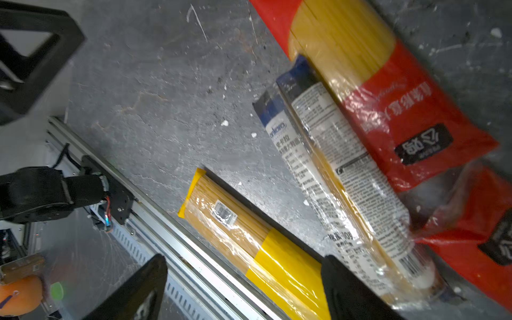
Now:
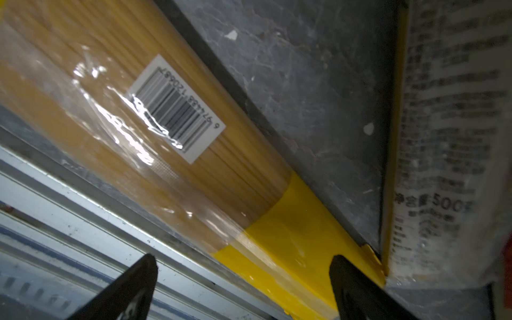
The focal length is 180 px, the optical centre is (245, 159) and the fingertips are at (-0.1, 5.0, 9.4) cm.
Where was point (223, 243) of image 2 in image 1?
[247, 267]
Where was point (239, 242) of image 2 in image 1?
[252, 266]
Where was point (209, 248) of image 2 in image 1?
[244, 271]
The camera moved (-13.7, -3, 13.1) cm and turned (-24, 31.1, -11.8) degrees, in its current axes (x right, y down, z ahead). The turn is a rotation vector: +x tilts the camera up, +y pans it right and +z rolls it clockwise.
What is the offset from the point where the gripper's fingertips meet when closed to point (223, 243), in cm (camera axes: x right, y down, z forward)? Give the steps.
Same point in image 1: (247, 267)
Lens distortion: small
Corrected for the turn = (247, 267) rotated by (24, -31.1, 11.8) degrees = (130, 178)
Parallax in x = 130 - 223 = -93 px
Pixels from centre = 130 - 245 = -115 px
Depth = (focal length * move right - pixels from centre * move ahead) / parallax = (180 * (-13.7) - (-115) * 13.1) / (-93) = (-2466 - (-1506.5)) / (-93) = -959.5 / (-93) = 10.3 cm
Right of the camera ~ -1.3 cm
Down from the camera ~ 4.5 cm
Offset = (right, down, depth) - fingertips = (-1.3, 4.5, 10.3) - (-0.1, 5.0, 9.4) = (-1.2, -0.5, 0.9) cm
Is that point where the fingertips would close? maybe
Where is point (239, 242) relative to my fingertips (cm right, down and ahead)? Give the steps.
Same point in image 1: (252, 266)
Lens distortion: small
Corrected for the turn = (252, 266) rotated by (24, -31.1, 11.8) degrees = (136, 177)
Parallax in x = 136 - 239 = -103 px
Pixels from centre = 136 - 245 = -109 px
Depth = (focal length * move right - pixels from centre * move ahead) / parallax = (180 * (-13.7) - (-109) * 13.1) / (-103) = (-2466 - (-1427.9)) / (-103) = -1038.1 / (-103) = 10.1 cm
Right of the camera ~ -0.3 cm
Down from the camera ~ 4.3 cm
Offset = (right, down, depth) - fingertips = (-0.3, 4.3, 10.1) - (-0.1, 5.0, 9.4) = (-0.2, -0.7, 0.7) cm
Is that point where the fingertips would close? maybe
